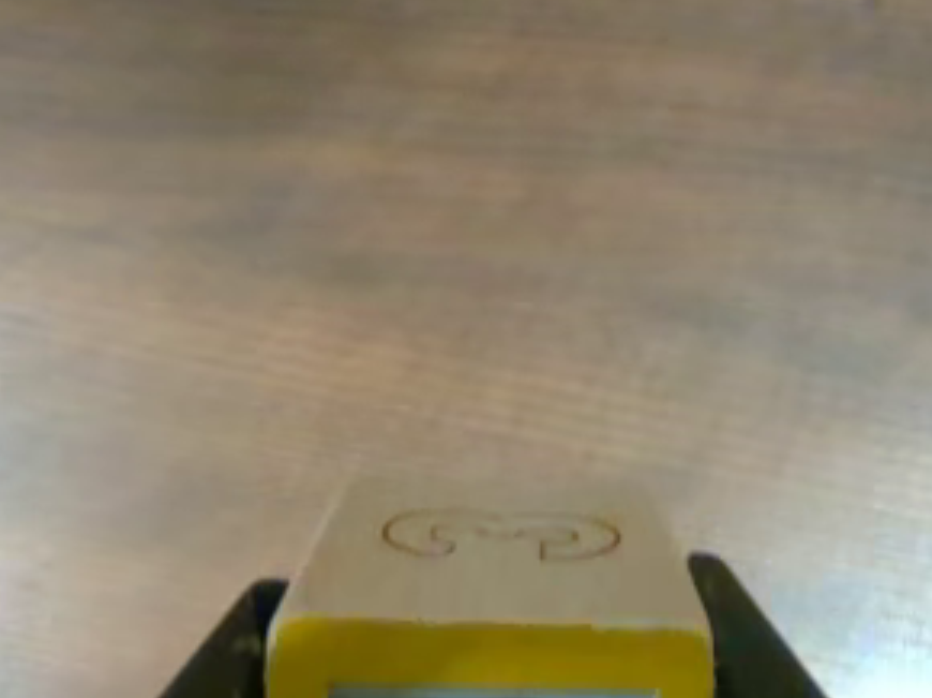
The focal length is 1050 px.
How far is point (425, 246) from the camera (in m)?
0.157
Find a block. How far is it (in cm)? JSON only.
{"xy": [486, 667], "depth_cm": 7.1}
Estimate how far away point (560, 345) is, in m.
0.159
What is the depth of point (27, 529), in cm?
17.2
